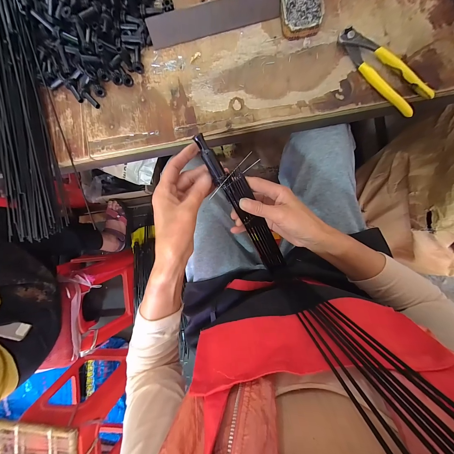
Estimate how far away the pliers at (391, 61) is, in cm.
30.5
